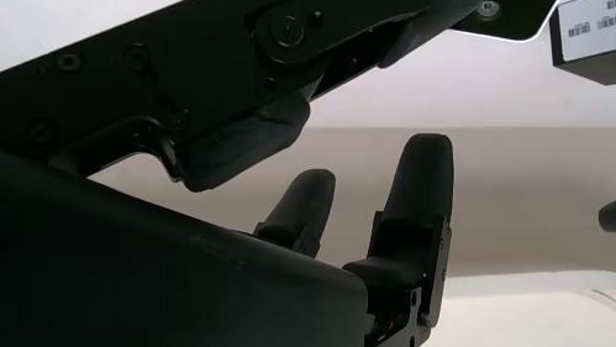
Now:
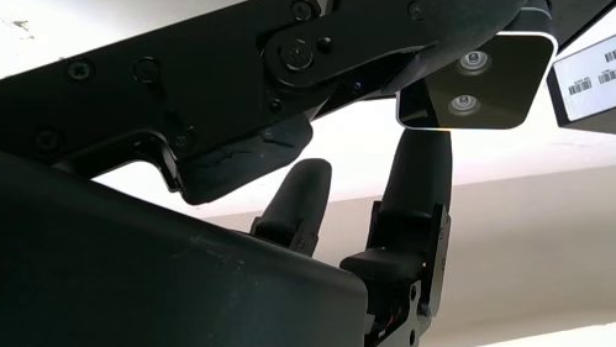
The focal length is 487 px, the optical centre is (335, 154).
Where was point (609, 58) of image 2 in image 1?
[610, 6]
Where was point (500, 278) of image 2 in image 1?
[466, 223]
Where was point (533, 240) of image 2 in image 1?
[502, 191]
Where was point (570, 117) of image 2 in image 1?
[565, 58]
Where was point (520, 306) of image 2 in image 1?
[480, 251]
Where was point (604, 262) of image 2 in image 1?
[563, 219]
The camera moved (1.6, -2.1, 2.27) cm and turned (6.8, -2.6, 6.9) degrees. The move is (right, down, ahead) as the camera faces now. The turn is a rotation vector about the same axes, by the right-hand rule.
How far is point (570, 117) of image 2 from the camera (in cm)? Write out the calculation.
In image 1: (565, 58)
Lens distortion: small
Without the rotation = (565, 58) rotated by (-6.8, 2.6, -6.9) degrees = (578, 87)
Parallax in y = 87 − 117 = -30 px
Pixels from centre = 87 − 154 = -67 px
Depth = (focal length × move down − pixels from centre × move ahead) ÷ parallax = (487 × (-2.1) − (-67) × 2.27) ÷ (-30) = (-1022.7 − (-152.09)) ÷ (-30) = -870.61 ÷ (-30) = 29.0 cm
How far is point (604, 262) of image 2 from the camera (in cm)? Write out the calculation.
In image 1: (563, 219)
Lens distortion: small
Without the rotation = (563, 219) rotated by (-6.8, 2.6, -6.9) degrees = (606, 250)
Parallax in y = 250 − 262 = -12 px
Pixels from centre = 250 − 154 = 96 px
Depth = (focal length × move down − pixels from centre × move ahead) ÷ parallax = (487 × (-2.1) − 96 × 2.27) ÷ (-12) = (-1022.7 − 217.92) ÷ (-12) = -1240.62 ÷ (-12) = 103.4 cm
